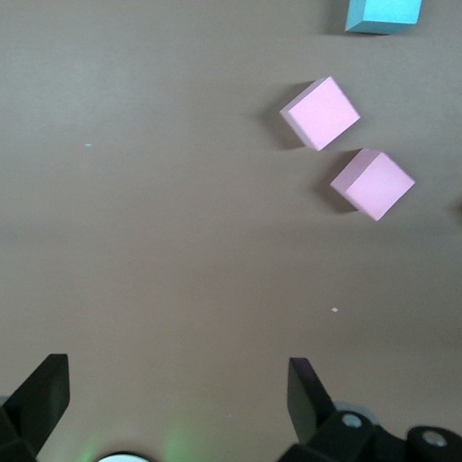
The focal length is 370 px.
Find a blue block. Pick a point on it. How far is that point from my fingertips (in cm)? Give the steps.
Where the fingertips would meet: pixel (178, 376), depth ≈ 16.4 cm
Blue block: pixel (371, 16), depth ≈ 40.3 cm
Forward = object depth − fingertip depth = 40.3 − 16.4 = 23.9 cm
Right of the fingertips ≈ 19.4 cm
Down from the fingertips ≈ -30.0 cm
Straight-line distance = √(forward² + right² + down²) = √(23.9² + 19.4² + (-30.0)²) = 43.0 cm
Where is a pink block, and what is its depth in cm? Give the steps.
Location: (321, 113)
Opposite edges: (303, 92), (337, 135)
Size in pixels = √((337 − 303)² + (135 − 92)²) = 55 px
Real size ≈ 6.5 cm
Depth = focal length × real size ÷ size in pixels = 370 × 6.5 ÷ 55 = 43.7 cm
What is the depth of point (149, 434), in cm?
66.0
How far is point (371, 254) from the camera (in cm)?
54.8
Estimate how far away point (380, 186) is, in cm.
45.7
